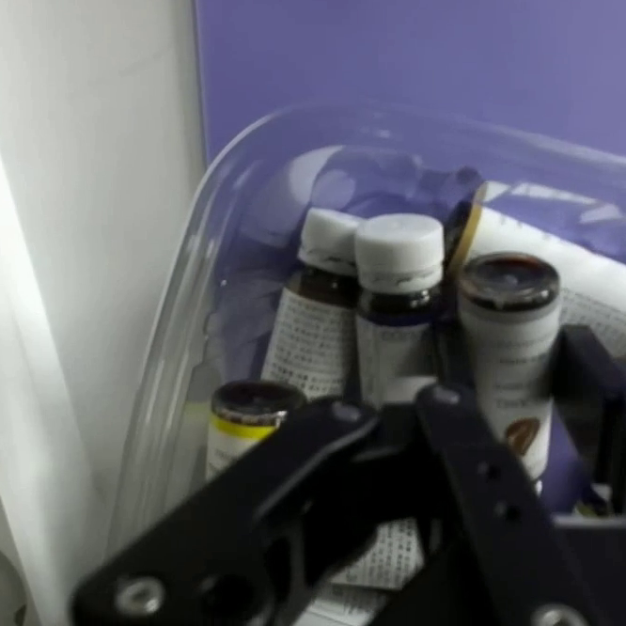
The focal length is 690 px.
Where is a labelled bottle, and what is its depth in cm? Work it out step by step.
Pixel: (398, 242)
Edge pixels: (357, 310), (440, 310)
Size in the image = 440 - 357 = 83 px
True size ~ 2.1 cm
Depth = focal length * true size / size in the image = 690 * 2.1 / 83 = 17.5 cm
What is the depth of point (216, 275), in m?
0.20
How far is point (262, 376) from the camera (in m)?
0.19
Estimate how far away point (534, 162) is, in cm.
19.4
